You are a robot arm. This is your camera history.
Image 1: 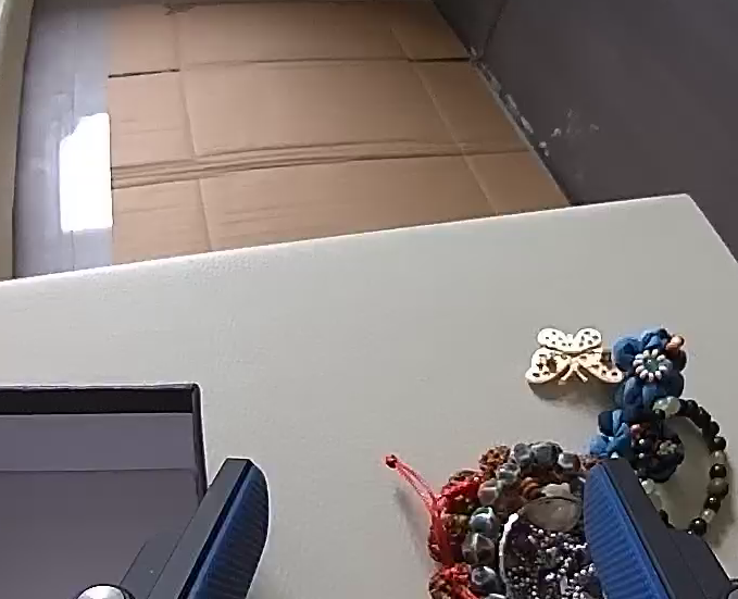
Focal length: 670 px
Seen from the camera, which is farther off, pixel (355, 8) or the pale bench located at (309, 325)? pixel (355, 8)
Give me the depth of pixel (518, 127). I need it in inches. 43.9
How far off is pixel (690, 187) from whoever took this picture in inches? 30.5
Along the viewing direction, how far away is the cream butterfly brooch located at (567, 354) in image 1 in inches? 10.9
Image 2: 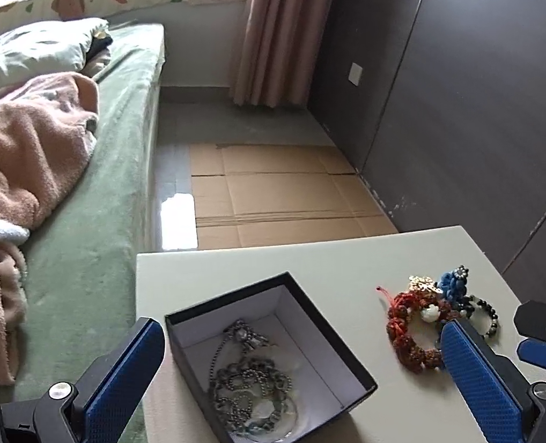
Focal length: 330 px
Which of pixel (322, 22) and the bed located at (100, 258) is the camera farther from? pixel (322, 22)
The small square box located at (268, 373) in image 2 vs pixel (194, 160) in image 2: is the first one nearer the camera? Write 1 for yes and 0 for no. 1
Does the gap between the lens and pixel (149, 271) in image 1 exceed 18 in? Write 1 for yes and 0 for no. 0
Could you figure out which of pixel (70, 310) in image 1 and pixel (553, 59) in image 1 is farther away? pixel (553, 59) in image 1
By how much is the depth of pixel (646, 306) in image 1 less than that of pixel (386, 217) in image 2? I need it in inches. 33.4
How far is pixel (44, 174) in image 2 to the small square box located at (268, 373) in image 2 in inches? 13.2
